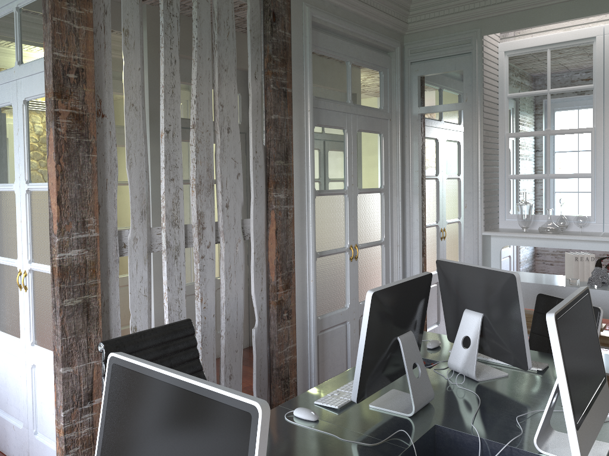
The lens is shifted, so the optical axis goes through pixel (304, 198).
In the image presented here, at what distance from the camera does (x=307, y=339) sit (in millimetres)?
3326

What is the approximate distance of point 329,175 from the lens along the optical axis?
3.60 m

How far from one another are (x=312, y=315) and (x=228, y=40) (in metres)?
1.73

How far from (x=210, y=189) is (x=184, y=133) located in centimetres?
190

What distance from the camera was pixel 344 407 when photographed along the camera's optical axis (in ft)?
6.62

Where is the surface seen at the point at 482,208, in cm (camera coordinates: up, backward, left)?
(-8, -394, -133)

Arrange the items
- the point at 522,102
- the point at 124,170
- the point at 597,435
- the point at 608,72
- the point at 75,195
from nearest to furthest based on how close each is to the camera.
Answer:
the point at 597,435
the point at 75,195
the point at 608,72
the point at 522,102
the point at 124,170

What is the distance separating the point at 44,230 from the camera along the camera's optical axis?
276 cm

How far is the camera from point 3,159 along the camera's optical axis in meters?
3.04

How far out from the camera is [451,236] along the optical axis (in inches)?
205

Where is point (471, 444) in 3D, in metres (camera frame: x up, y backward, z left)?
(-0.83, -1.78, -0.57)

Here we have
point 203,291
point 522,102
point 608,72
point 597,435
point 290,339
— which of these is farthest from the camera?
point 522,102

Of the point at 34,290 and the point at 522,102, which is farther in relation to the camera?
the point at 522,102

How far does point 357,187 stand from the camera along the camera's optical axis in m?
3.88

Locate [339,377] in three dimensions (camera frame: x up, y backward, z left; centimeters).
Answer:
(-79, -232, -15)

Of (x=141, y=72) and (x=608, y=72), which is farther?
(x=608, y=72)

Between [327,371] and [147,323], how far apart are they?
5.12 feet

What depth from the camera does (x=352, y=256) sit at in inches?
149

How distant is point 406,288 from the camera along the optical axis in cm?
200

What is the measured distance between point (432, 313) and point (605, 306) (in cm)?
167

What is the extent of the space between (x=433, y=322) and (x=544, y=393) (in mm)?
2804

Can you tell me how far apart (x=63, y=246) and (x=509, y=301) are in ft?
5.96

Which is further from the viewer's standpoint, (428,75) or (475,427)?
(428,75)
